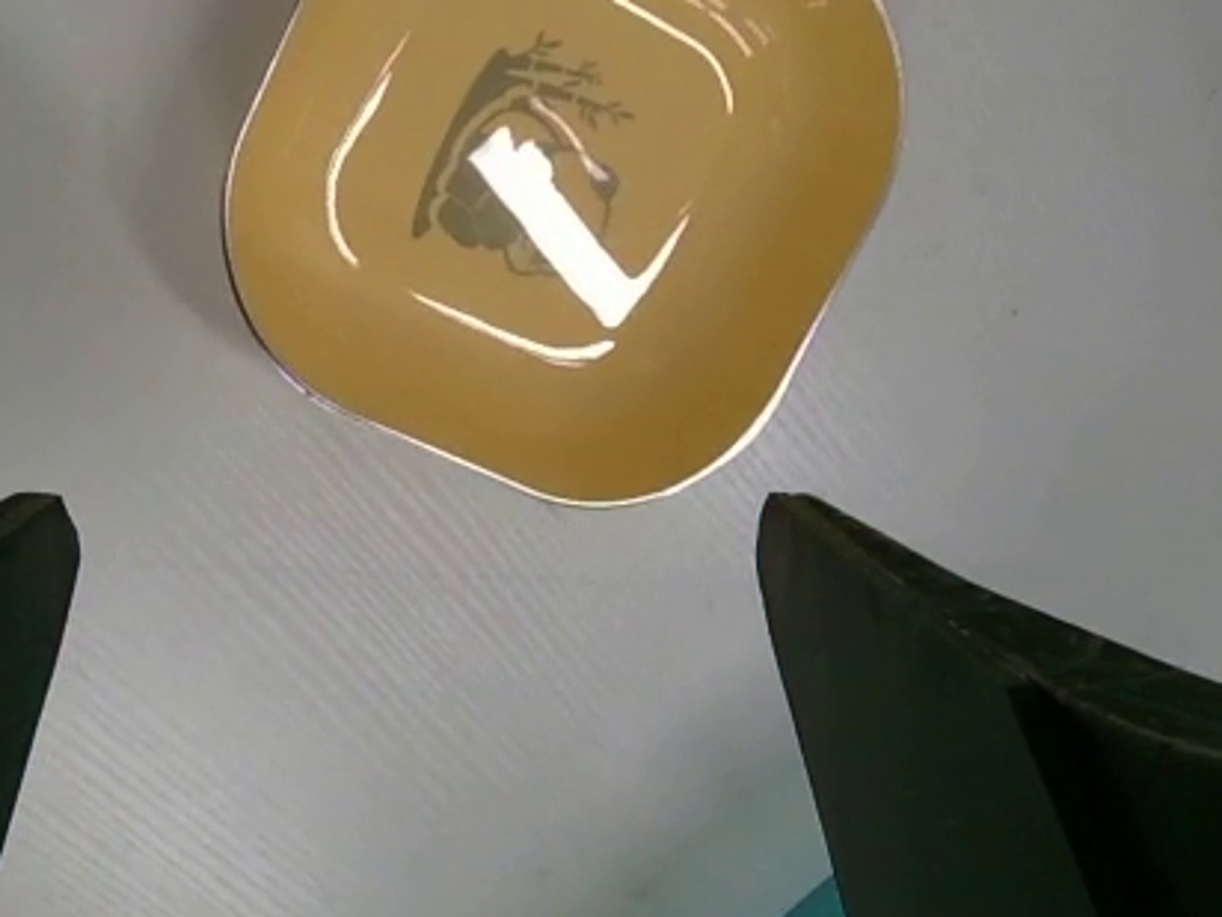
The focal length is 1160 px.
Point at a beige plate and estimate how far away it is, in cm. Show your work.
Location: (562, 164)
Opposite edges: (298, 13), (834, 281)
Span in pixels = √((834 - 298)² + (281 - 13)²) = 599 px
Actual span ≈ 14.5 cm
Depth = focal length × actual span / span in pixels = 1160 × 14.5 / 599 = 28.1 cm
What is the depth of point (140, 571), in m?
0.291
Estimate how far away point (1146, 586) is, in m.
0.375
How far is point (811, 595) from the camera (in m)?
0.132
